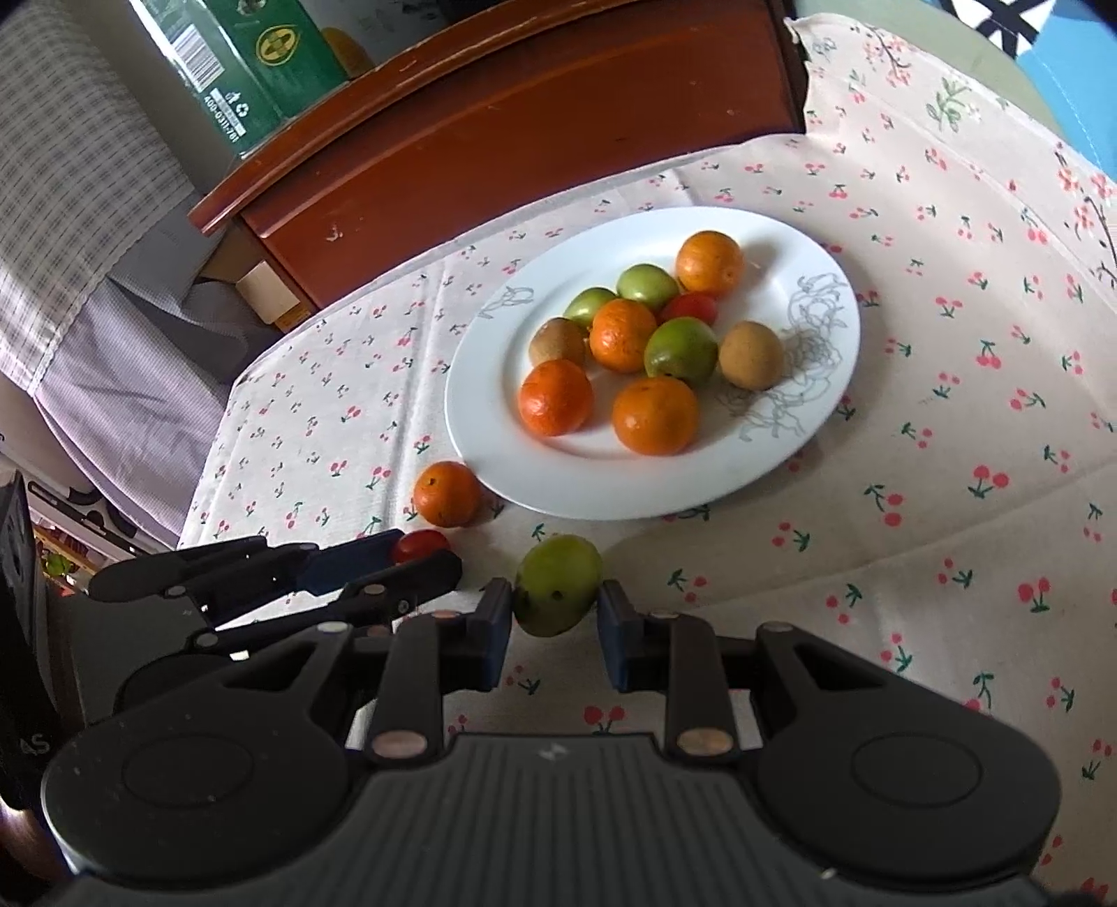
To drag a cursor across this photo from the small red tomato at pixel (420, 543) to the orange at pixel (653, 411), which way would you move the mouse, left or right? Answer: right
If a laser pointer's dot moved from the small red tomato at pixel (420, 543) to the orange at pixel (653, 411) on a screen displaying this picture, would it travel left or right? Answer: right
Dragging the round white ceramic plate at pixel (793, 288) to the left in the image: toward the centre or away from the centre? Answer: toward the centre
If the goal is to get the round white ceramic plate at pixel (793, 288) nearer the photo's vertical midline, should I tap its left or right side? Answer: right
